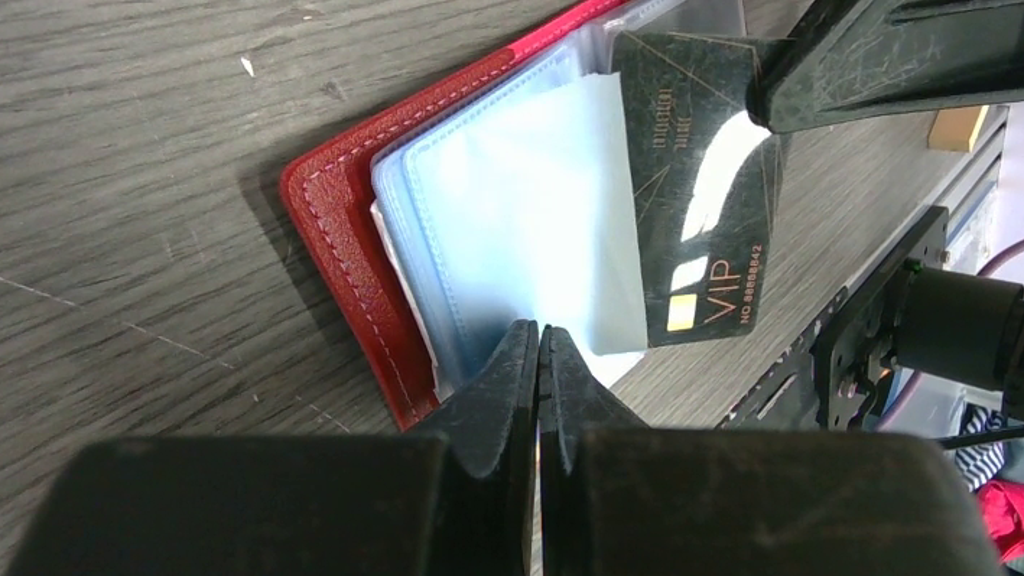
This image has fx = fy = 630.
Looking at this picture, how long is the dark VIP card? Answer in cm. Digits only.
Answer: 8.3
